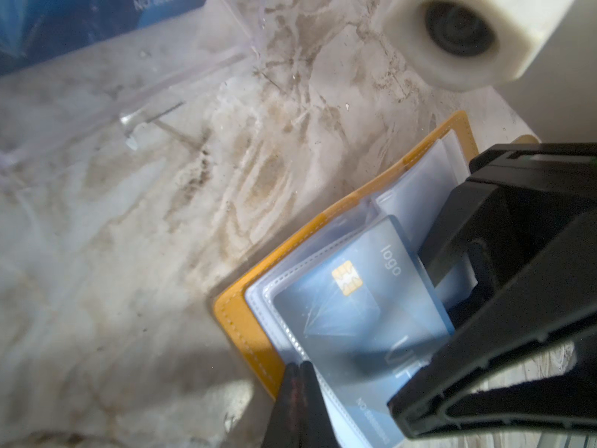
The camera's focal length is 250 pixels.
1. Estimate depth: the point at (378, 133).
Roughly 16 centimetres.
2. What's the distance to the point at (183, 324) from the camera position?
Roughly 8 centimetres.
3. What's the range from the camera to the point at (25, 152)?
Roughly 7 centimetres.
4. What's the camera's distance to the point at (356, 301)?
Roughly 9 centimetres.
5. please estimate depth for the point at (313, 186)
Roughly 12 centimetres.
